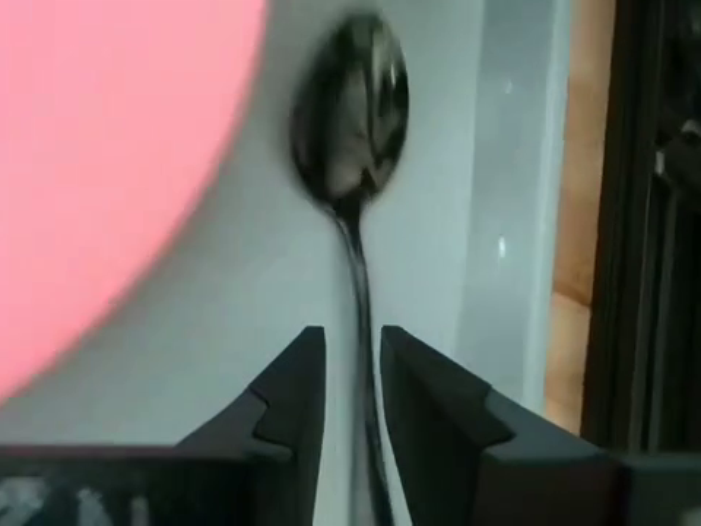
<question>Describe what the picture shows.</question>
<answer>A dark, shiny spoon lies on a pale surface between two black gripper fingers, with a pink rounded object on the left.</answer>
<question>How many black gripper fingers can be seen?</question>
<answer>There are two gripper fingers.</answer>
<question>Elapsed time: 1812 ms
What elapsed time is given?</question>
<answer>1812 ms</answer>
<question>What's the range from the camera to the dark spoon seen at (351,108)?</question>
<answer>0.134 meters</answer>
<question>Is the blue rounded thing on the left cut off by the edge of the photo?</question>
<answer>Yes, but it's pink, not blue.</answer>
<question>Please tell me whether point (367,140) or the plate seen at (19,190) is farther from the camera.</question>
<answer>Point (367,140)</answer>
